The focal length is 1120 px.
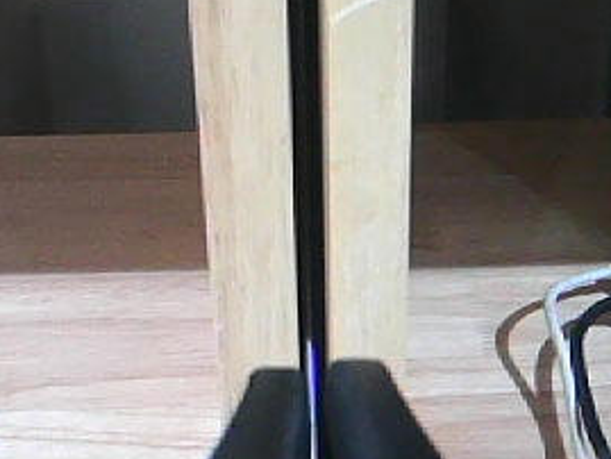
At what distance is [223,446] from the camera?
0.098 meters

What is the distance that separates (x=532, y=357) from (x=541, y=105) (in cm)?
28.1

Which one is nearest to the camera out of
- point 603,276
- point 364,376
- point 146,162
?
point 364,376

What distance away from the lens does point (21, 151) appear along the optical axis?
21.20 inches

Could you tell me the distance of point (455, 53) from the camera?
0.618 m

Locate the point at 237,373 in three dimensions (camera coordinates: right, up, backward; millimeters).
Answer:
(-13, -27, -211)

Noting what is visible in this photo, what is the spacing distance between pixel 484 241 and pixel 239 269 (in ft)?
0.874

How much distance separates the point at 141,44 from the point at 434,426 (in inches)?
14.02

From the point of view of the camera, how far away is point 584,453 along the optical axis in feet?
1.112

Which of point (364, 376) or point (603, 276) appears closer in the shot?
point (364, 376)

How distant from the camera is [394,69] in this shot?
187 mm

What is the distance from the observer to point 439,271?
435mm

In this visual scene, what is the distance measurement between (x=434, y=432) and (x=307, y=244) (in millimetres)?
174

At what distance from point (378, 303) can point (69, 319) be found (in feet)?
0.755

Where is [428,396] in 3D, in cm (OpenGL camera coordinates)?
(4.0, -5.5, -37.3)

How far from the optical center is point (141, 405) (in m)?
0.369

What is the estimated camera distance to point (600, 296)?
0.415 meters

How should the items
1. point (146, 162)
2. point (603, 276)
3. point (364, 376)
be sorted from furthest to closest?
1. point (146, 162)
2. point (603, 276)
3. point (364, 376)

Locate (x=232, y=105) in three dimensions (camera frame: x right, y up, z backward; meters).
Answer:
(-0.012, 0.021, -0.189)

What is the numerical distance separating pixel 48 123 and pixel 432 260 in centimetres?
30.0

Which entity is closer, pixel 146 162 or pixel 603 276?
pixel 603 276

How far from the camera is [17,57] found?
0.637 m

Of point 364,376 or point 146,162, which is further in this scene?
point 146,162
